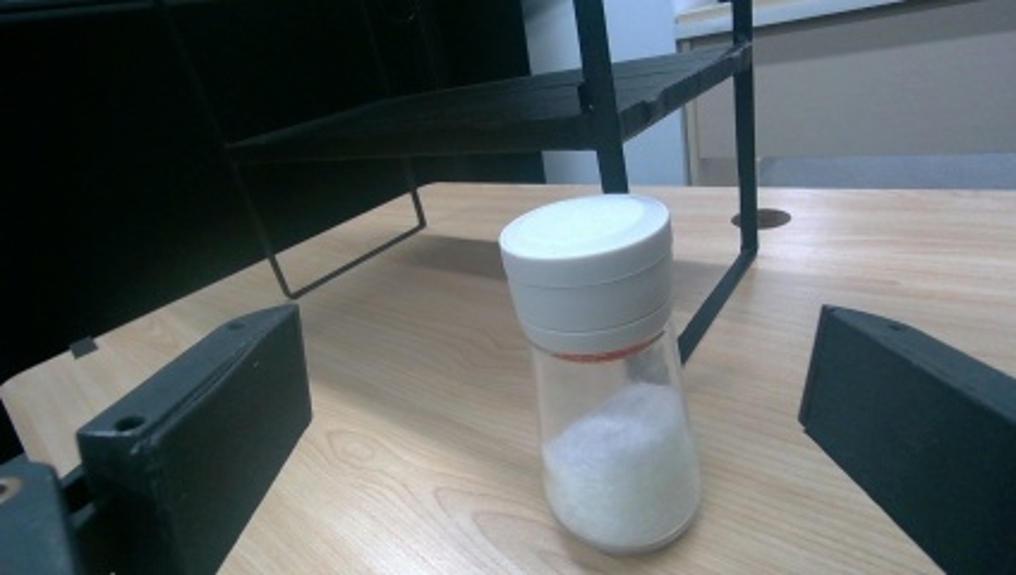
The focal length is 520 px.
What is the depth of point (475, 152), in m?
0.286
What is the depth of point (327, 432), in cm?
33.0
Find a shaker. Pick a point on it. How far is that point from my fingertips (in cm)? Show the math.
Where the fingertips would meet: pixel (548, 317), depth ≈ 11.2 cm
Shaker: pixel (607, 370), depth ≈ 17.6 cm
Ahead = object depth − fingertip depth = 17.6 − 11.2 = 6.4 cm
Right of the fingertips ≈ 2.5 cm
Down from the fingertips ≈ 2.1 cm
Distance = √(ahead² + right² + down²) = √(6.4² + 2.5² + 2.1²) = 7.2 cm
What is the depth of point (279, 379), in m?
0.082
